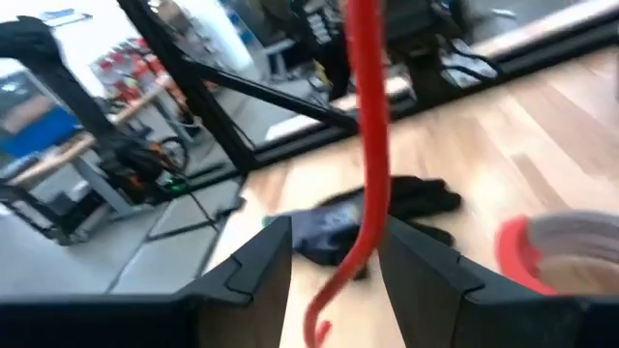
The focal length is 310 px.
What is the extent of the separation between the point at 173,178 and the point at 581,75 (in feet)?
2.44

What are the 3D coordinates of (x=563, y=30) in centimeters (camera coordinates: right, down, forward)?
(37.4, -20.6, 45.4)

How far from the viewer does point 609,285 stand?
0.21m

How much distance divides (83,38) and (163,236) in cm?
316.5

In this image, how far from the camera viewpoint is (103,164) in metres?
0.64

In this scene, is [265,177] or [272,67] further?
[272,67]

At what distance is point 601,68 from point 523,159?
0.605 ft

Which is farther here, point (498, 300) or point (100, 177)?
point (100, 177)

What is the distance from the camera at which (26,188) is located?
2783mm

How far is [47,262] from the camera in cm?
296.3

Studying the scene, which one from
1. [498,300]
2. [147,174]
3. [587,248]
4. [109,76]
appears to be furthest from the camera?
[109,76]

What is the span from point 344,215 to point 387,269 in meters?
0.28

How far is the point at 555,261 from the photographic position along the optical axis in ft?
0.75

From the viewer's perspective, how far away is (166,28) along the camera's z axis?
49.1 cm

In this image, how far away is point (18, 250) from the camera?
3656mm

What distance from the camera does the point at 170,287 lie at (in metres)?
1.76

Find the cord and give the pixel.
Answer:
(368, 145)

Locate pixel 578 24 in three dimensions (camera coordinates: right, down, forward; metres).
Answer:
(0.390, -0.211, 0.447)
